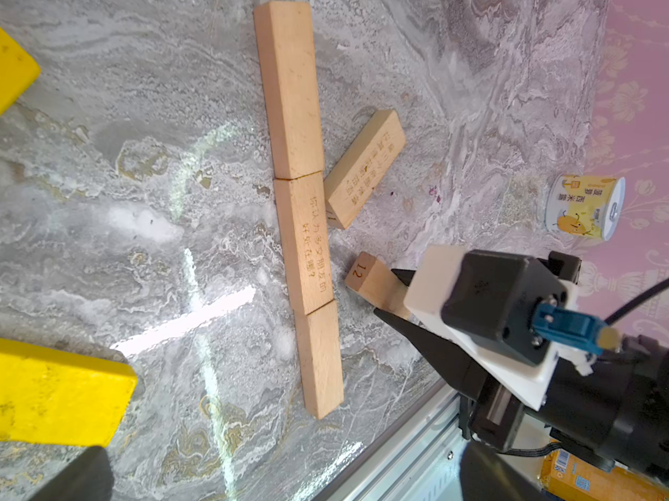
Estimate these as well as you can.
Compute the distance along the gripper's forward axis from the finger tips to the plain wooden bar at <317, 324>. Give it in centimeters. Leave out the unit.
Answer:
11.6
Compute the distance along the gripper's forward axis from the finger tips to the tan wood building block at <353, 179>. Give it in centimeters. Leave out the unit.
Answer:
14.9
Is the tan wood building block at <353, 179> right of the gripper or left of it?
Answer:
right
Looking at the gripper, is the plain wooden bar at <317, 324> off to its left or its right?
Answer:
right
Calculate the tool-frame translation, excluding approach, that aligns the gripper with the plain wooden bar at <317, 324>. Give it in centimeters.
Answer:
1.9 to the right, 4.6 down
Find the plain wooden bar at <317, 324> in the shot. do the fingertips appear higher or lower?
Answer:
lower
